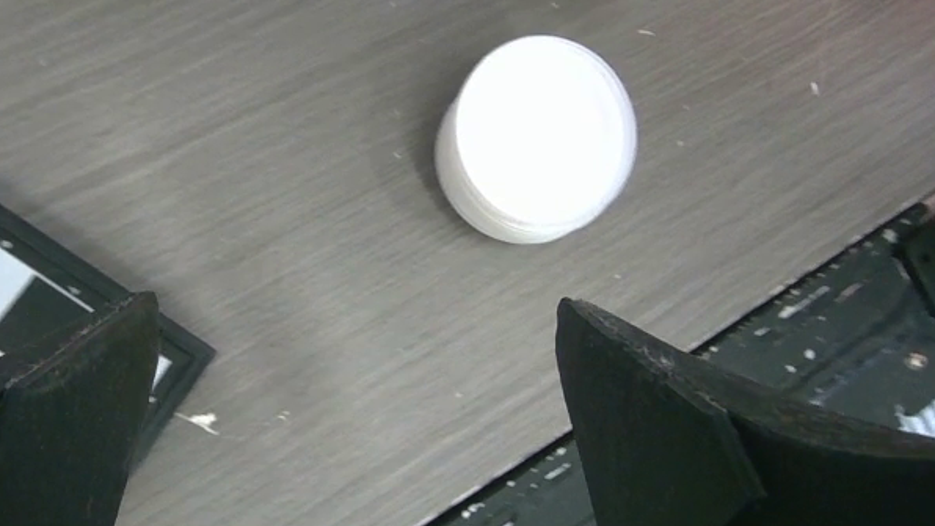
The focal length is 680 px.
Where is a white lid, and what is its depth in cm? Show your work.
Location: (545, 116)
Endpoints: (545, 36), (545, 225)
Size in pixels = 225 - 36 = 189 px
Actual size ≈ 9.0 cm
Depth = focal length * actual size / size in pixels = 680 * 9.0 / 189 = 32.4 cm
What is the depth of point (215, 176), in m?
0.342
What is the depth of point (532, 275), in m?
0.373
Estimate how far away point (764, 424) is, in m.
0.077
